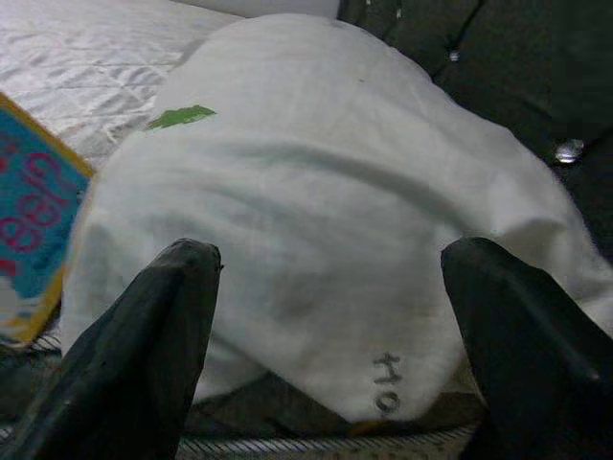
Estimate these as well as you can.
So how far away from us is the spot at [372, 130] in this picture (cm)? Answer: I'd estimate 23.5cm.
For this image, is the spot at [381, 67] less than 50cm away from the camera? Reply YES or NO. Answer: YES.
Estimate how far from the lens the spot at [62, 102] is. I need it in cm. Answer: The spot at [62, 102] sits about 52.2cm away.
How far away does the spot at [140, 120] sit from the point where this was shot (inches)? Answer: Approximately 20.9in.
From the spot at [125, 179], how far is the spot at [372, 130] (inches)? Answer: About 5.8in, straight-line.
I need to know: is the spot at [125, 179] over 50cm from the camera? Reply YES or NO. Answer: NO.
